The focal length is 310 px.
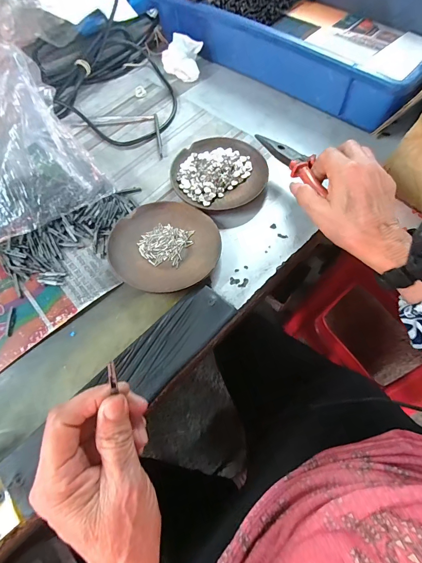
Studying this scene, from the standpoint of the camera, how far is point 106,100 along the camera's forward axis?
47.7 centimetres

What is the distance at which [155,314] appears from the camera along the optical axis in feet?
1.017

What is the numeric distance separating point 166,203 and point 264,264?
5.19 inches

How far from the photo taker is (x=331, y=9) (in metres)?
0.570

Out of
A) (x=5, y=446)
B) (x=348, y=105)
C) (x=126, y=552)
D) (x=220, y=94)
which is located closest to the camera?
(x=126, y=552)

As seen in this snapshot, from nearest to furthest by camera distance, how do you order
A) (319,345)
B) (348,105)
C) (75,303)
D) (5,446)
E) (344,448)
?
(5,446) → (75,303) → (344,448) → (348,105) → (319,345)

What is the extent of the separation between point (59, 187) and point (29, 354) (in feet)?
0.595

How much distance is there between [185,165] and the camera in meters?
0.388

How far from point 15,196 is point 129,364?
0.217m

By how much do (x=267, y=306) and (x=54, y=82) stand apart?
768 mm

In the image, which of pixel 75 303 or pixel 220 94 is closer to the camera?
pixel 75 303

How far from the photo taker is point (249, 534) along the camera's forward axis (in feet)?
0.964

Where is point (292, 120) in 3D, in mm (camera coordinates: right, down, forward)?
(114, -226, 439)

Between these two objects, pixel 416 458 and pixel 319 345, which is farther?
pixel 319 345

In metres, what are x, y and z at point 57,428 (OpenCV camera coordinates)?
(-0.089, 0.085, 0.182)

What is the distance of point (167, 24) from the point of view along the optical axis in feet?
1.683

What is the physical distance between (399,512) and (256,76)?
1.787 feet

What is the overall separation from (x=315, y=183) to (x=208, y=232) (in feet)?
0.409

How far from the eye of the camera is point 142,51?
509 millimetres

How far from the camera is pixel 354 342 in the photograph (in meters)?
0.937

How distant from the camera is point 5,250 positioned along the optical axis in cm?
34.2

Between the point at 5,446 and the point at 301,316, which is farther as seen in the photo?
the point at 301,316

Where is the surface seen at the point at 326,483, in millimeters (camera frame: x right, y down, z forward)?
(110, 192, 299)
